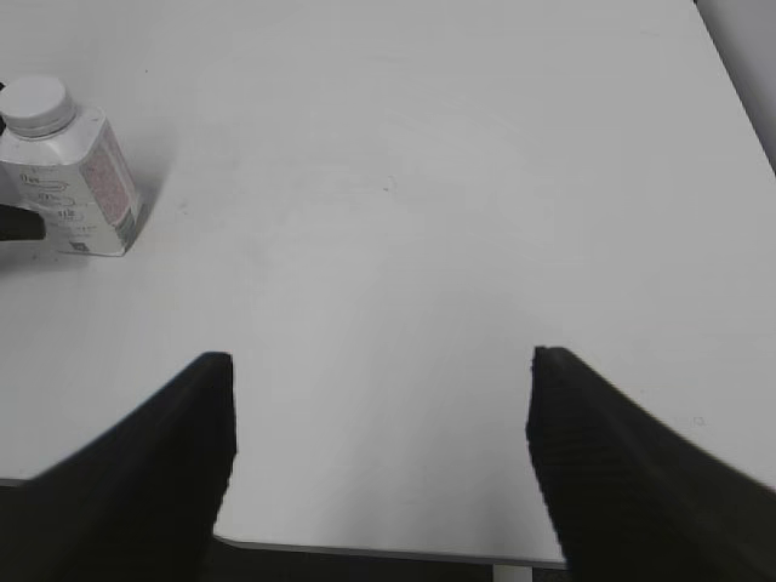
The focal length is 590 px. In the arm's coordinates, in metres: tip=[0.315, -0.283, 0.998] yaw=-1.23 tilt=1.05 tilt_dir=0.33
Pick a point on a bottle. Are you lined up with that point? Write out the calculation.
Bottle: at (73, 183)
Where the gripper would land, going straight down: below the picture
Error right in the picture ≈ -0.186 m
Error up in the picture ≈ 0.217 m
Picture right, in the arm's axes = (cos(yaw), sin(yaw)) = (cos(-1.23), sin(-1.23)) = (0.334, -0.942)
Picture up, in the arm's axes = (-sin(yaw), cos(yaw)) = (0.942, 0.334)
Move = error right * picture right + error up * picture up = -0.186 * (0.334, -0.942) + 0.217 * (0.942, 0.334) = (0.142, 0.248) m
New position = tip + move = (0.315, -0.283) + (0.142, 0.248) = (0.457, -0.035) m
Distance to move = sqrt(0.142^2 + 0.248^2) = 0.286 m
Lined up (within 0.02 m)? 0.286 >= 0.02, so no
